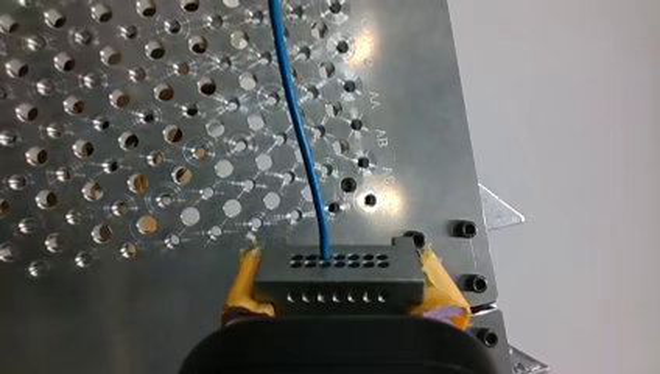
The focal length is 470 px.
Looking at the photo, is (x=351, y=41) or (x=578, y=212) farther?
(x=578, y=212)

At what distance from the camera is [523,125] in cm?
28.5

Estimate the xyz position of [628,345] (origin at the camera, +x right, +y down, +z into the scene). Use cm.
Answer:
(19.7, 9.6, 31.3)

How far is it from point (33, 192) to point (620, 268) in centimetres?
34.0

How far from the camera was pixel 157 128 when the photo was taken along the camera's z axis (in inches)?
8.80

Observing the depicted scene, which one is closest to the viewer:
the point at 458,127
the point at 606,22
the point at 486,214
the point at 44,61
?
the point at 44,61

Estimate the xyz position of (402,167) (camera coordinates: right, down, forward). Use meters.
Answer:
(0.037, -0.017, 0.248)

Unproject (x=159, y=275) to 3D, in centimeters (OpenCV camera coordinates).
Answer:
(-8.2, 3.6, 22.4)

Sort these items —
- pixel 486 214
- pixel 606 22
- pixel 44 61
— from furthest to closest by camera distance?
pixel 606 22 → pixel 486 214 → pixel 44 61

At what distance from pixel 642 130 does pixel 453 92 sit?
146 millimetres

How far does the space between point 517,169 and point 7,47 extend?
274 mm

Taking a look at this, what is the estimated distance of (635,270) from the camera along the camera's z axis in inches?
12.18

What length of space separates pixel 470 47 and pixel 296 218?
145 millimetres

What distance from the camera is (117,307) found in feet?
0.724

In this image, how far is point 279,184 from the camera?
0.770 feet

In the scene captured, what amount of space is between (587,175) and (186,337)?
0.838 ft

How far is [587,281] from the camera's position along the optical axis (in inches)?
11.89

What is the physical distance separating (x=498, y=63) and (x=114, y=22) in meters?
0.209

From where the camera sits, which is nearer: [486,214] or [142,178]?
[142,178]

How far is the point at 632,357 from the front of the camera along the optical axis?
0.314 metres

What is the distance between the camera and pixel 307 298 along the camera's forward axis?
0.351 feet

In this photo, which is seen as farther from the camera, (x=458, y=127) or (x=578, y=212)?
(x=578, y=212)

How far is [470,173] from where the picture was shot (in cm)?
25.5
